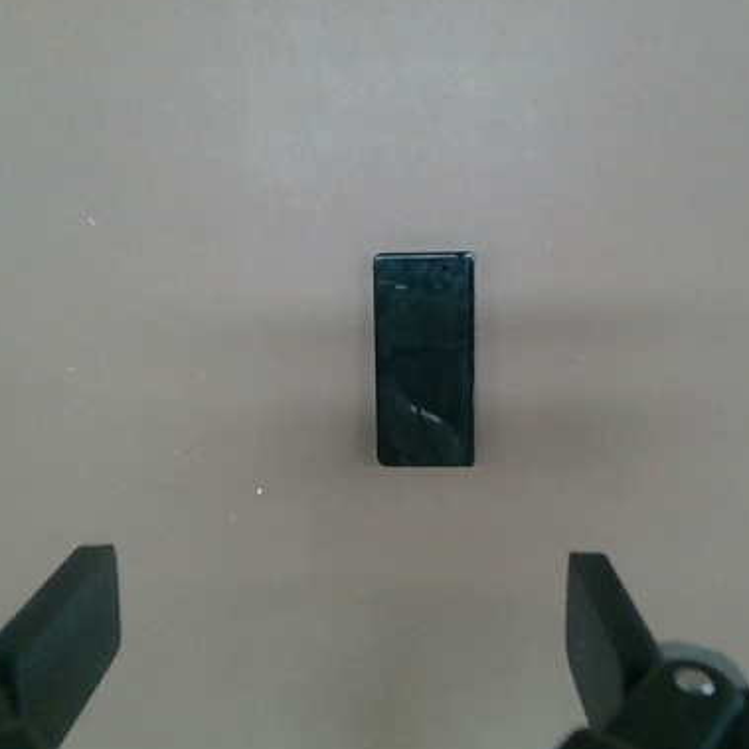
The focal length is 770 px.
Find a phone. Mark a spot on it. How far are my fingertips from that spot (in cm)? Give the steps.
Where the fingertips would meet: at (349, 570), depth ≈ 16.4 cm
Phone: at (423, 289), depth ≈ 54.2 cm
Ahead = object depth - fingertip depth = 54.2 - 16.4 = 37.8 cm
Right of the fingertips ≈ 2.7 cm
Down from the fingertips ≈ -6.1 cm
Total distance = √(ahead² + right² + down²) = √(37.8² + 2.7² + (-6.1)²) = 38.4 cm
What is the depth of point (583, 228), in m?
0.543
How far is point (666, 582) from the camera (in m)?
0.576
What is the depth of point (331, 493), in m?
0.575
